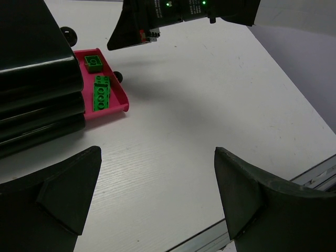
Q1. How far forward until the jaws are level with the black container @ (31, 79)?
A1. Approximately 12.1 cm

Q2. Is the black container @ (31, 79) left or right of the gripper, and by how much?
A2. 15.7 cm to the left

